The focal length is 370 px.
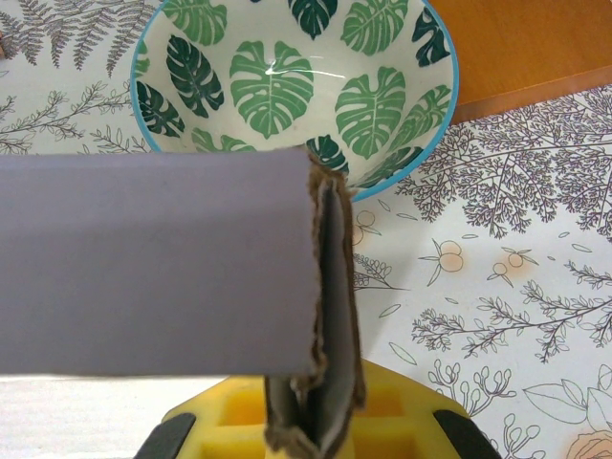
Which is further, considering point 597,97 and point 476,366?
point 597,97

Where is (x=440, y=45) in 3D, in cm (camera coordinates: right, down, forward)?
(5.2, -7.2, 14.5)

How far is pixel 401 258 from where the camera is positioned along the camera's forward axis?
0.172 meters

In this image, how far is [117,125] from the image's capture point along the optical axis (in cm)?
19.4

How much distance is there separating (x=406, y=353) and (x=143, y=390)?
111 mm

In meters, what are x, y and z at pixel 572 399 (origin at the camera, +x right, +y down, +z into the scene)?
(0.110, 0.071, 0.154)

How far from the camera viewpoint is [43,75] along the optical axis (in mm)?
203

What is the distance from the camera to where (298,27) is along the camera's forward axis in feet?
0.588

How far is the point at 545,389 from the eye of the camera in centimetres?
15.5

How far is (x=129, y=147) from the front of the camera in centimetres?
18.9

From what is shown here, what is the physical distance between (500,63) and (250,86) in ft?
0.418

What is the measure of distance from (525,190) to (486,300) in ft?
0.200

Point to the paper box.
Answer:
[154,257]

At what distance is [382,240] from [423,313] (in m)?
0.037

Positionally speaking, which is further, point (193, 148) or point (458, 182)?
point (458, 182)

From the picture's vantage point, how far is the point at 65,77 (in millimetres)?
203

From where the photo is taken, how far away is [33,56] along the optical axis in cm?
20.8

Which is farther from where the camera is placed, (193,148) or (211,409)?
(193,148)

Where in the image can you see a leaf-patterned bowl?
(286, 86)
